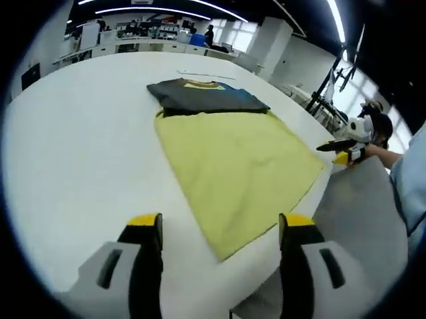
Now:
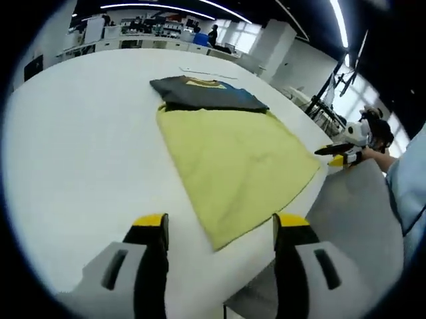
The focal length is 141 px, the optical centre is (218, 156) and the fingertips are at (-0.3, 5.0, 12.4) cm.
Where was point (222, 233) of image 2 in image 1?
[226, 243]
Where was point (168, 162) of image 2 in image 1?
[167, 171]
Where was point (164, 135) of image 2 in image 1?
[162, 142]
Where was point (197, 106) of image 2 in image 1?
[195, 110]
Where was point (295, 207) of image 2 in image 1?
[299, 211]
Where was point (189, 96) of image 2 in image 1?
[187, 100]
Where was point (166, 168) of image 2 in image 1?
[165, 177]
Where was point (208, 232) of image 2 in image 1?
[212, 243]
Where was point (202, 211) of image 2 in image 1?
[205, 221]
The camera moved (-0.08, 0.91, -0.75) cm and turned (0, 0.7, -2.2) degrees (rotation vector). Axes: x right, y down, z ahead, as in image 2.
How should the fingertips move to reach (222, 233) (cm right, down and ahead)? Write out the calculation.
In image 1: (226, 243)
Lens distortion: too large to triangulate
Depth by eye ≈ 13.7 cm
Right of the camera ≈ 0.3 cm
Down from the camera ≈ 8.3 cm
From the fingertips = (right, down, depth) − fingertips = (0.3, 8.3, 13.7) − (-0.3, 5.0, 12.4) = (0.6, 3.3, 1.3) cm
Between the fingers? no
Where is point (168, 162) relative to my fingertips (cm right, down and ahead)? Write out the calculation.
In image 1: (167, 171)
Lens distortion: small
Corrected for the turn = (167, 171) rotated by (0, -0.7, 2.2) degrees = (165, 169)
Parallax in y = 169 − 162 = 7 px, too small to triangulate
Depth by eye ≈ 17.8 cm
Right of the camera ≈ -6.7 cm
Down from the camera ≈ 0.7 cm
From the fingertips = (right, down, depth) − fingertips = (-6.7, 0.7, 17.8) − (-0.3, 5.0, 12.4) = (-6.4, -4.3, 5.4) cm
Between the fingers? no
